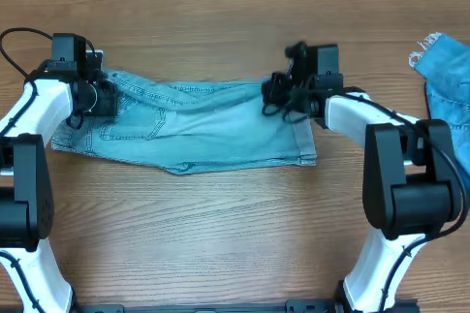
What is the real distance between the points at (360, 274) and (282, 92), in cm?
37.8
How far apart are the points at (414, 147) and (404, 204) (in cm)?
8.5
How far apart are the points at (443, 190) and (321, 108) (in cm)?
26.0
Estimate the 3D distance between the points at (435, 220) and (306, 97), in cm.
31.6
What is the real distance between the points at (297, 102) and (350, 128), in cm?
20.7
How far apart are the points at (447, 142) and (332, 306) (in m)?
0.337
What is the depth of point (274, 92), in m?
0.876
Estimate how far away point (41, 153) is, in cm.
50.3
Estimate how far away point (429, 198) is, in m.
0.505
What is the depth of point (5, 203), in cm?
49.9
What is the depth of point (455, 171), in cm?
50.9
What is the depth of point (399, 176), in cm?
50.8
